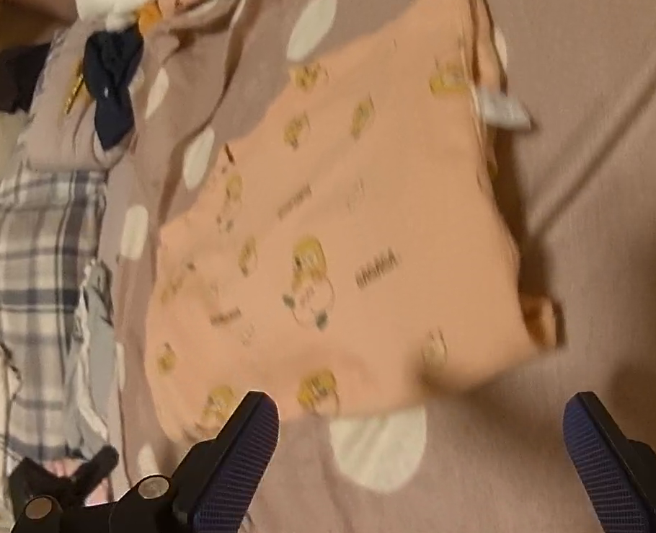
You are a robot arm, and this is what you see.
Input: Tell me which of the garment at [339, 233] and the white label at [503, 114] sits nearer to the lens.
Output: white label
Input: Range to point [365, 501] in metres? No need to be exact.
Output: 0.19
Input: For this image, determine the depth of point [116, 138]. I need it in metres. No need to be exact.
Output: 0.69
Input: What's the camera's distance to point [435, 500] in metres? No need to be exact.
Output: 0.17
Input: Tell me: point [333, 531] or point [405, 275], which is nearer the camera?
Output: point [405, 275]
Input: Point [151, 440] vs point [463, 326], which is nearer the lens?
Output: point [463, 326]
